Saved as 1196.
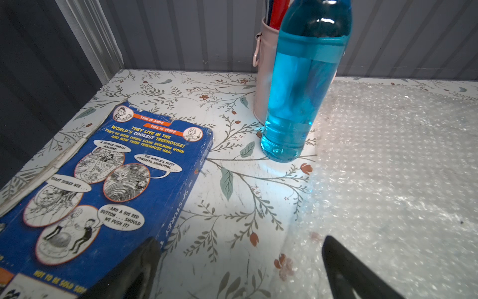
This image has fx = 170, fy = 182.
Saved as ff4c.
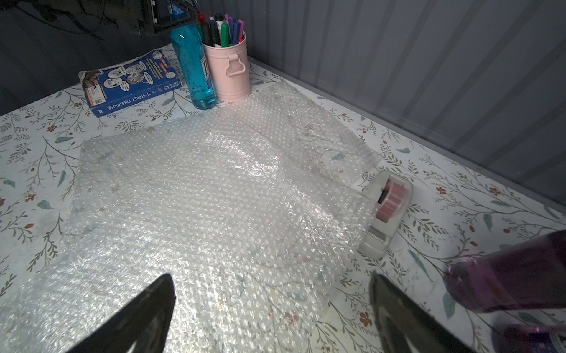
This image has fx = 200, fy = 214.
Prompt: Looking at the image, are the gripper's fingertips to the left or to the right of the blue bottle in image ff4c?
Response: Right.

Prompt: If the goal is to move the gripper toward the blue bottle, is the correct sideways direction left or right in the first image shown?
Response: Right.

